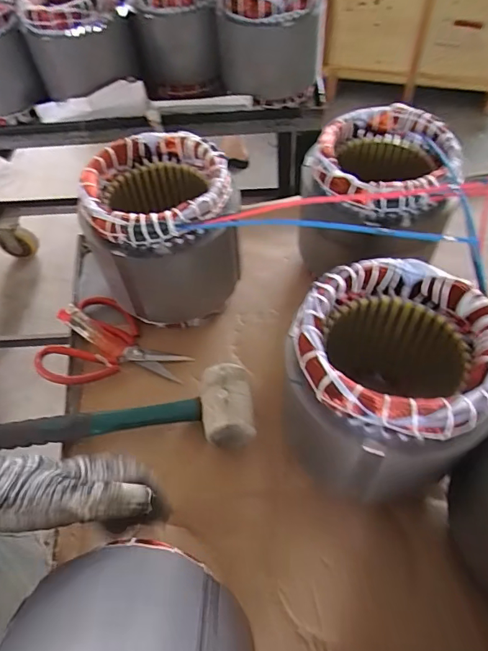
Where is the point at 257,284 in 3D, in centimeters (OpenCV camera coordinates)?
(1.6, -5.0, 54.8)

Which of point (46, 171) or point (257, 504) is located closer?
point (257, 504)

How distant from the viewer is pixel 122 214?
390mm

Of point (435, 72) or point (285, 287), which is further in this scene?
point (435, 72)

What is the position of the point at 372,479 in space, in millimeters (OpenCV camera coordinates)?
(97, 115, 335)

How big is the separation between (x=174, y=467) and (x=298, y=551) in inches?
5.18

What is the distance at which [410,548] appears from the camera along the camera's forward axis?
368 millimetres

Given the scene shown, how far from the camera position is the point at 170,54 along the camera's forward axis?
0.718m

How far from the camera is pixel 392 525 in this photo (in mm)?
375

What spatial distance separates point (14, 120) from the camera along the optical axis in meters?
0.735

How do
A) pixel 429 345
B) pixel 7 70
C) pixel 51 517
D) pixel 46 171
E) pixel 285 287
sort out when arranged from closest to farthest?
pixel 51 517 < pixel 429 345 < pixel 285 287 < pixel 7 70 < pixel 46 171

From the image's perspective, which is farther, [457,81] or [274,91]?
[457,81]

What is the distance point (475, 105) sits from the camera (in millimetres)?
2143

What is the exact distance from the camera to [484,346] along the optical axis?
0.302 meters

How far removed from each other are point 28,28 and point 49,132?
0.466 ft

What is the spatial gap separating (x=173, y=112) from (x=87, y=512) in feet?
2.033

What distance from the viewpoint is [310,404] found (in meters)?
0.321

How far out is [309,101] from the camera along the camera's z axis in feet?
2.435

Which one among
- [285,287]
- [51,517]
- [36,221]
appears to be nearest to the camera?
[51,517]

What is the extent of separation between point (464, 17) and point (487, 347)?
2161 mm

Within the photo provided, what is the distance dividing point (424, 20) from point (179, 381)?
2170mm

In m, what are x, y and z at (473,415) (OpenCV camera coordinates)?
(0.141, 0.055, 0.275)

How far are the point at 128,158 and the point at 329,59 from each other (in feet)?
6.603
